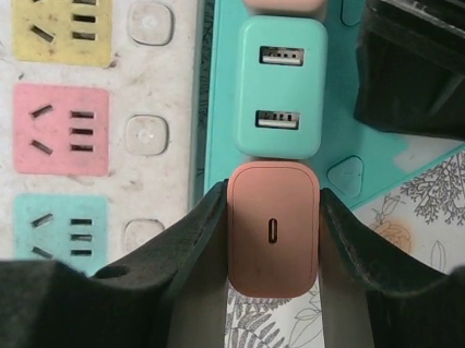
From the camera's view, to catch the teal power strip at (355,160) before it topples sideways into the salmon-pink rectangular plastic plug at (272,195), put the support on its left or right side?
left
Is it wrong to say that the teal power strip sits left of the teal adapter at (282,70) from the camera's point of view?
yes
